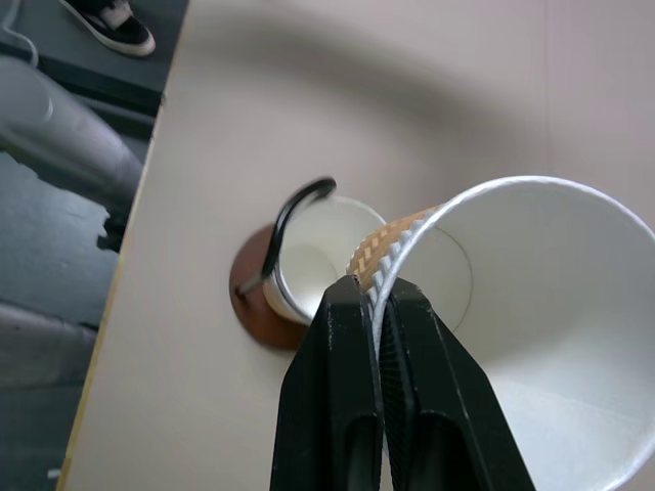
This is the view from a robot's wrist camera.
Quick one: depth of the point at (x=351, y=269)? about 11.0 centimeters
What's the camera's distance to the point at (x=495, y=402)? about 6.1 centimeters
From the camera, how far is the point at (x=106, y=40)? about 100.2 centimeters
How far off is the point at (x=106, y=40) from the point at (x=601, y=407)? about 122.4 centimeters
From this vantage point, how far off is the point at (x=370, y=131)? about 38.7 centimeters
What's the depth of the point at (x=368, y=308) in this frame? about 7.6 centimeters
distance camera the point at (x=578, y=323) about 10.9 centimeters
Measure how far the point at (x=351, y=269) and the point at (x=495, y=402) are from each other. about 5.5 centimeters
